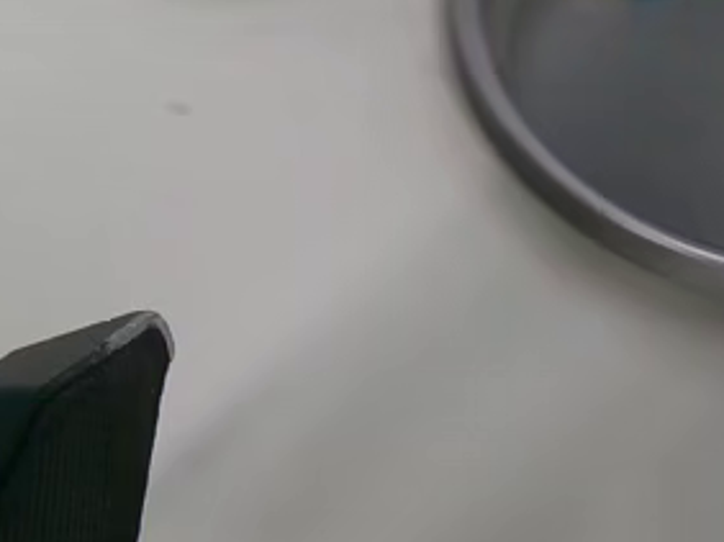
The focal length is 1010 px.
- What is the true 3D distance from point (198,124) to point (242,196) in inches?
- 0.7in
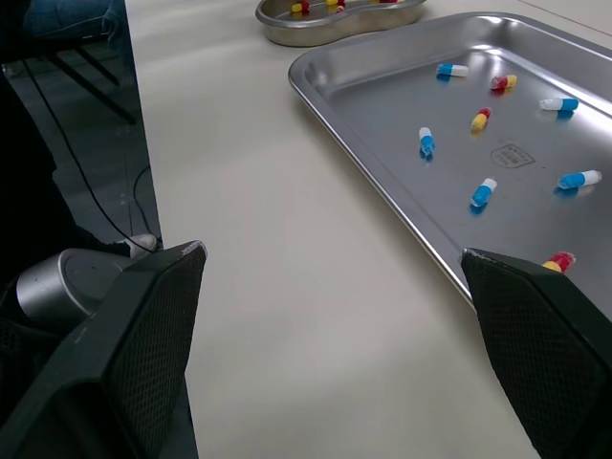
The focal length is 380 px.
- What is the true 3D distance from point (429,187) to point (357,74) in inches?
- 5.6in
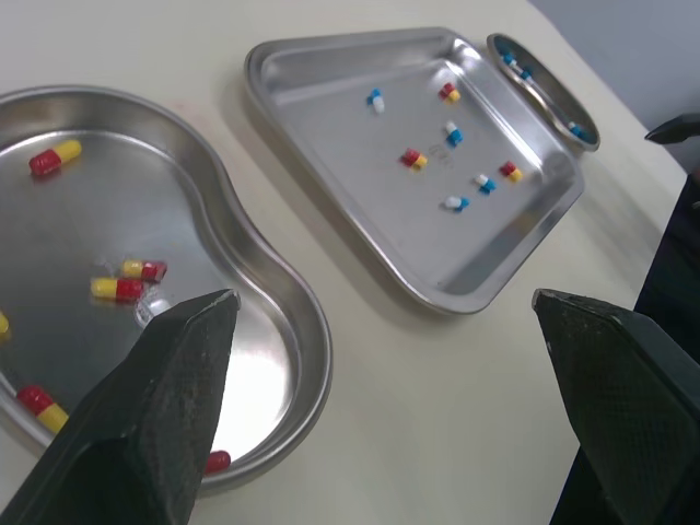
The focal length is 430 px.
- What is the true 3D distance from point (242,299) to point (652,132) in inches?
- 16.0in
